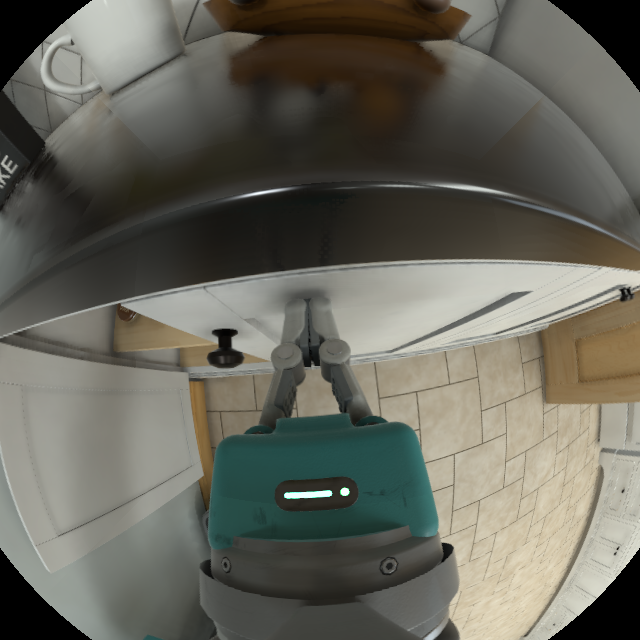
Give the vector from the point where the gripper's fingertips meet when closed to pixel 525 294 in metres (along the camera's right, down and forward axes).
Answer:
(0.209, -0.026, 0.051)

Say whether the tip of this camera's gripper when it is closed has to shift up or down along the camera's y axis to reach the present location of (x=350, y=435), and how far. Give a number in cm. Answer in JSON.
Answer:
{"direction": "down", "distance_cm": 2.8}

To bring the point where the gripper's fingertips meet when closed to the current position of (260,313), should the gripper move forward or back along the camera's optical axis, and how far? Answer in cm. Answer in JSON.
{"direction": "forward", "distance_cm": 2.6}

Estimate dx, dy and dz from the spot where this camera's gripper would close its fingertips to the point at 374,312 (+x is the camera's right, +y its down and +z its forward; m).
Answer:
(0.055, -0.008, 0.092)

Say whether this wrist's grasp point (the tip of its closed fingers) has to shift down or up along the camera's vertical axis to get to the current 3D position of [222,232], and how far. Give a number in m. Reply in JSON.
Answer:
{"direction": "up", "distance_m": 0.016}

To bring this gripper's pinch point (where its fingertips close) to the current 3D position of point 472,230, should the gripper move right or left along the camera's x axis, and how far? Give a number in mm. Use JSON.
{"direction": "right", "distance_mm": 38}

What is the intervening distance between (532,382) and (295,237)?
146.1cm

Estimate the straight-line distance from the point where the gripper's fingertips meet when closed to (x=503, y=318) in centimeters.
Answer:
35.2

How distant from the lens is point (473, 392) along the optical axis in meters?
0.884

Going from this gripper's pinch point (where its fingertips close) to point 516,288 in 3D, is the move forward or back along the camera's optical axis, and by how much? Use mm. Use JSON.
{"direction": "forward", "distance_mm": 26}

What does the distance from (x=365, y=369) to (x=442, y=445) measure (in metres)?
0.501

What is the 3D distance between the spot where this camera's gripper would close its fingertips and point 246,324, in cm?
6.9

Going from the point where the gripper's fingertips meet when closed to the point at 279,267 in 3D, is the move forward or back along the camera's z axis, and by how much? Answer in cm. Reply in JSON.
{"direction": "back", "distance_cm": 6.9}

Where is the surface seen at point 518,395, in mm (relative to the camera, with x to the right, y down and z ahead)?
(1014, 386, 866)

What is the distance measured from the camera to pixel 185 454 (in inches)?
22.68

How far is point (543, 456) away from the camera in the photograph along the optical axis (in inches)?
30.05

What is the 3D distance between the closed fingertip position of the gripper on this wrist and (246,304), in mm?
37

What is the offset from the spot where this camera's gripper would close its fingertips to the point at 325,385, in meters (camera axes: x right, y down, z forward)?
(0.027, 0.257, 0.790)

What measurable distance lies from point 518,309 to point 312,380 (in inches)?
30.66

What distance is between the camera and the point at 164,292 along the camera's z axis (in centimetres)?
9.4
